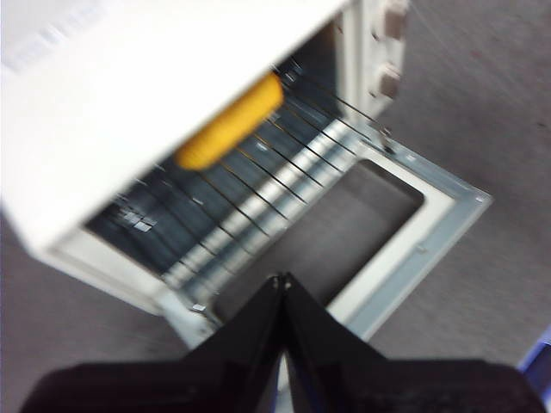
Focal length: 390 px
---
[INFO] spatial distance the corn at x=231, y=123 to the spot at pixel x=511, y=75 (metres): 0.358
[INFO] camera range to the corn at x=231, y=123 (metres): 0.354
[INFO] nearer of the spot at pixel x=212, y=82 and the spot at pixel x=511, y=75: spot at pixel x=212, y=82
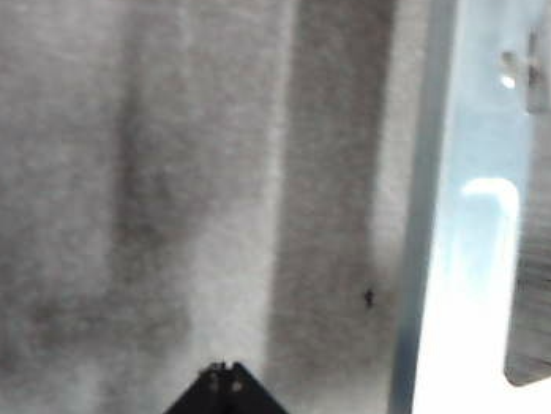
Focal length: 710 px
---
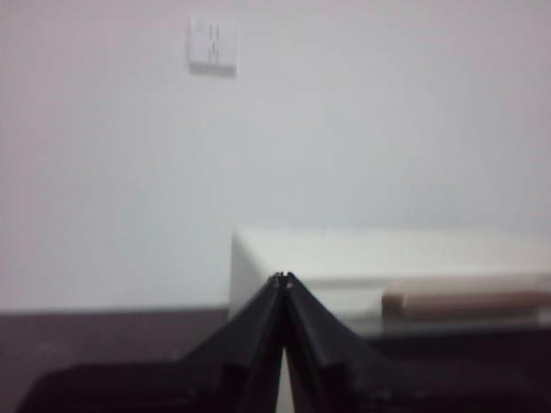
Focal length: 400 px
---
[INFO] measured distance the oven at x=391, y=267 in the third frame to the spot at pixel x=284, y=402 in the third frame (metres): 0.124
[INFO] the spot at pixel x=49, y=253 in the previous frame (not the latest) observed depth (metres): 0.126
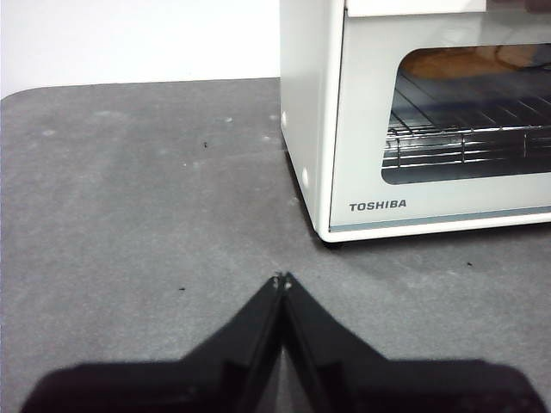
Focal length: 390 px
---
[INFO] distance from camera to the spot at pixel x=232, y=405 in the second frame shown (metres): 0.109
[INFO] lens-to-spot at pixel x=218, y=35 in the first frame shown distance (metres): 0.293
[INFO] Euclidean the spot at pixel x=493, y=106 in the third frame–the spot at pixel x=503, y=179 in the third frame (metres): 0.159
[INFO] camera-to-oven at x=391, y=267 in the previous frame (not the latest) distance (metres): 0.301
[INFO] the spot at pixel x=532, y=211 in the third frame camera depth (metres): 0.895
